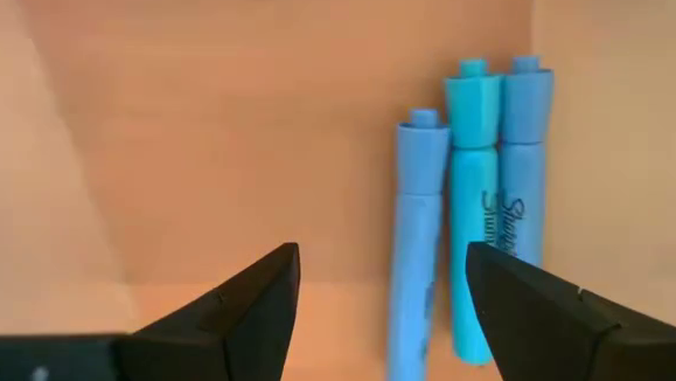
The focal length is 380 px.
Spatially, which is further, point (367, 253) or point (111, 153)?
point (367, 253)

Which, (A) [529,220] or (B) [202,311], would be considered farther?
(A) [529,220]

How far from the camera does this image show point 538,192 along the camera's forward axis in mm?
135

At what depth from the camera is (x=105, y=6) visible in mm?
122

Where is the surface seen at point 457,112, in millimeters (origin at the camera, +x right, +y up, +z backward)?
(40, 26, -126)

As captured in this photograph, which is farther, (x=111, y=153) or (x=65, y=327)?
(x=65, y=327)

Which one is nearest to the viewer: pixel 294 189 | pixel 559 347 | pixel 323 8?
pixel 559 347

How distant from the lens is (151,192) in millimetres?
143

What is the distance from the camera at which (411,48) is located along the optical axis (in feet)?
0.43

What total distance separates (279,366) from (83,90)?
11.2 cm

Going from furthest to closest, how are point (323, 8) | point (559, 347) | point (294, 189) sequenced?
point (294, 189) → point (323, 8) → point (559, 347)

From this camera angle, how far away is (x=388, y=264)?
160mm

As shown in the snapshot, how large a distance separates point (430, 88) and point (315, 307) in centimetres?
10.2

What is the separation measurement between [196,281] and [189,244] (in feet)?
0.06

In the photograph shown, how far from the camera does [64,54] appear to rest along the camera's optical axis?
126mm

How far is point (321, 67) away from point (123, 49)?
0.213ft

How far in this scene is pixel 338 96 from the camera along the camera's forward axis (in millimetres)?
135

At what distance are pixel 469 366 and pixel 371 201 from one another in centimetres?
10.3

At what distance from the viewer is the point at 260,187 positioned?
0.14m

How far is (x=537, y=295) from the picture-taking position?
0.07 m

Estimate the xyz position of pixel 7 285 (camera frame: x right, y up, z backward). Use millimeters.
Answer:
(-130, -38, -152)

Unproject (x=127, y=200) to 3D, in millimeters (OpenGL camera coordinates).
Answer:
(-78, -4, -144)

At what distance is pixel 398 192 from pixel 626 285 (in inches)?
5.02
